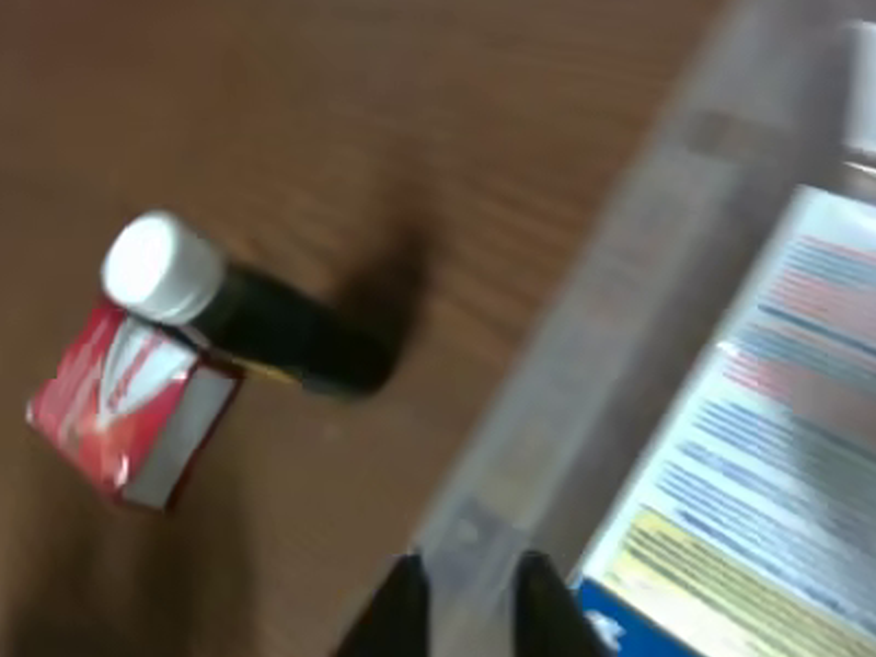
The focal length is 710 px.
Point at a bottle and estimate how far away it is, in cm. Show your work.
Position in the image: (246, 318)
Endpoints: (223, 356), (270, 277)
Apparent size = √((270 - 223)² + (356 - 277)²) = 92 px
Real size ≈ 3.1 cm
Distance = focal length × real size / apparent size = 710 × 3.1 / 92 = 23.9 cm
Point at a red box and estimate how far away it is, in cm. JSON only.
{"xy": [130, 406], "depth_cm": 30.6}
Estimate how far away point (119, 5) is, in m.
0.492
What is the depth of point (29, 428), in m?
0.381
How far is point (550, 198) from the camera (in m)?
0.294
